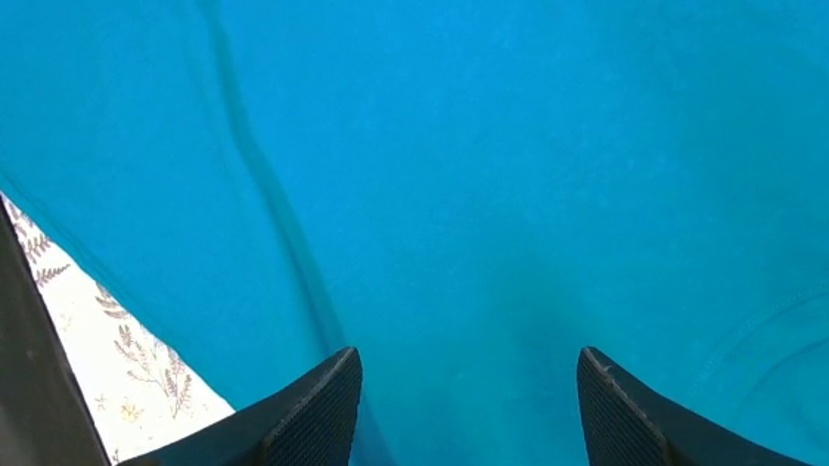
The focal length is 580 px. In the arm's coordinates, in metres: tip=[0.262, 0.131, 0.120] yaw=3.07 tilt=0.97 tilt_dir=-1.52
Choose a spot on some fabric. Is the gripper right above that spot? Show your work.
Fabric: pixel (466, 155)
Spot straight below the gripper: (515, 352)
Gap right in the picture ≈ -0.021 m
Gap up in the picture ≈ 0.090 m
Picture right, in the arm's axes = (cos(yaw), sin(yaw)) = (cos(3.07), sin(3.07)) = (-0.997, 0.072)
Picture up, in the arm's axes = (-sin(yaw), cos(yaw)) = (-0.072, -0.997)
Move = gap right × picture right + gap up × picture up = -0.021 × (-0.997, 0.072) + 0.090 × (-0.072, -0.997) = (0.014, -0.091) m
Target = tip + move = (0.262, 0.131) + (0.014, -0.091) = (0.276, 0.040) m
Distance to move = √(0.014² + (-0.091)²) = 0.092 m
Lined up (within 0.02 m)? 0.092 ≥ 0.02, so no
